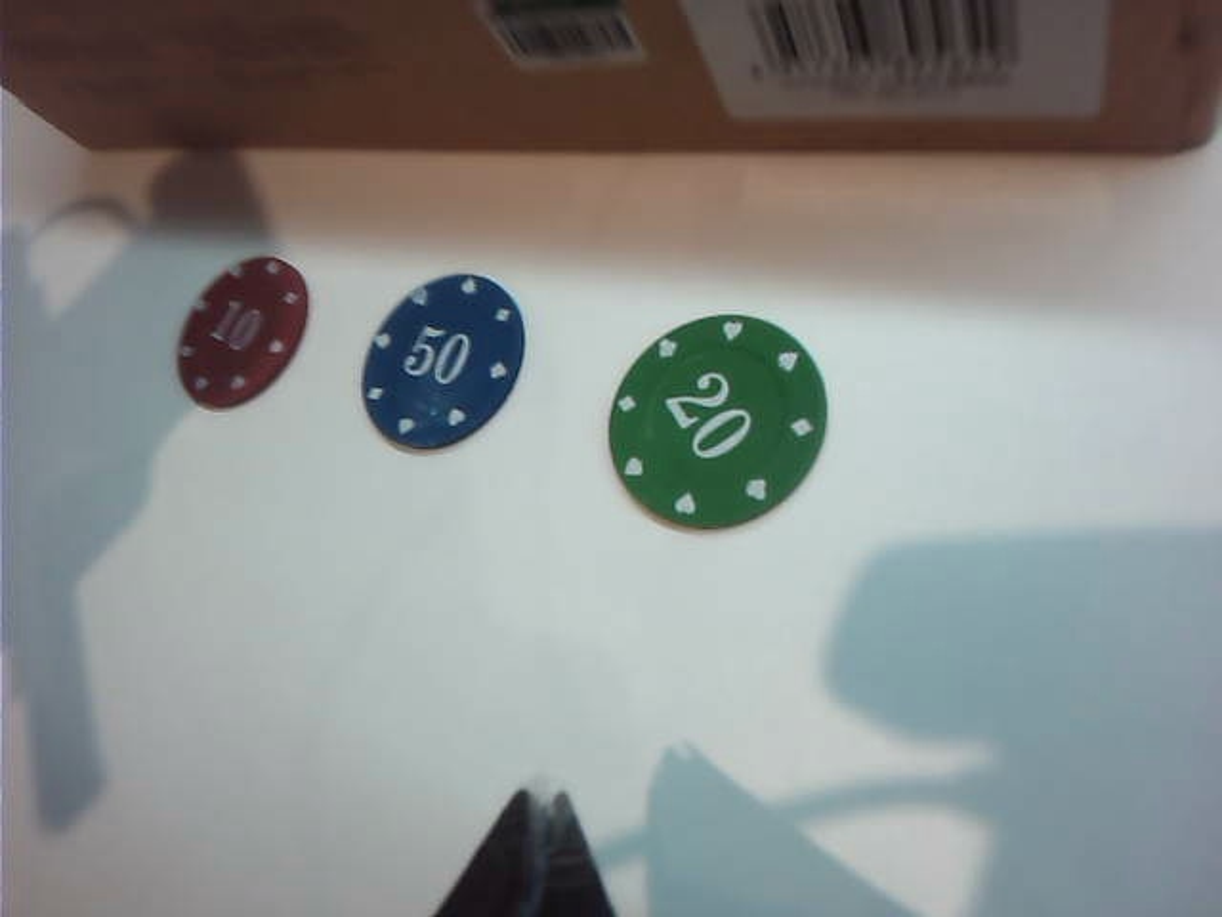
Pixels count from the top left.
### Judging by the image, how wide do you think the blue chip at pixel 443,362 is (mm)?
It's about 38 mm across.

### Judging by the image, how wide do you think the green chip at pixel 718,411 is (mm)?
It's about 38 mm across.

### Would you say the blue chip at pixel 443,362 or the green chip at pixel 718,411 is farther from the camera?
The blue chip lies farther out.

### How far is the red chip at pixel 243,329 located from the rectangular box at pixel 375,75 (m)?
I'd say 0.067 m.

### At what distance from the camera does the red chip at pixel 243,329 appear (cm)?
20.5 cm from the camera.

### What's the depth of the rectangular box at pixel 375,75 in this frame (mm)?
About 178 mm from the camera.

